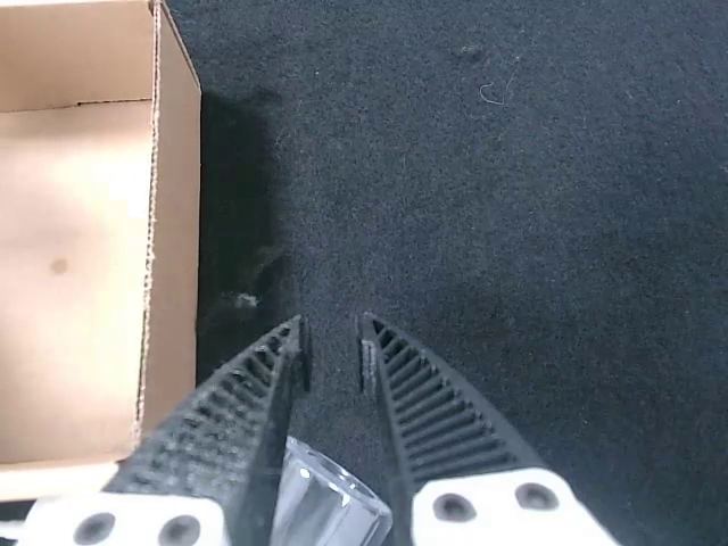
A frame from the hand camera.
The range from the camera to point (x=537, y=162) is 20.0cm.
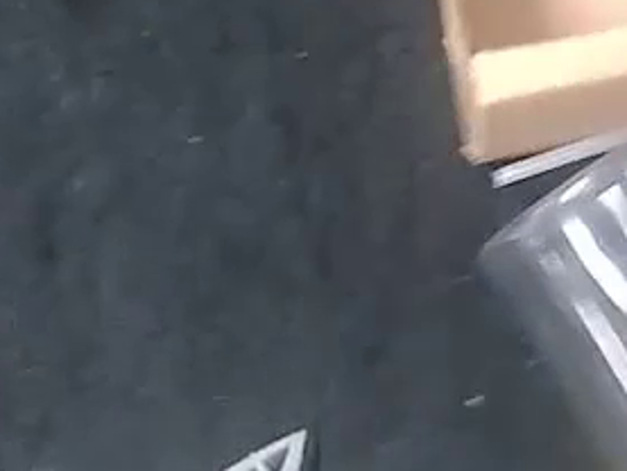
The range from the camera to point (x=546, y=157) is 19.5cm.
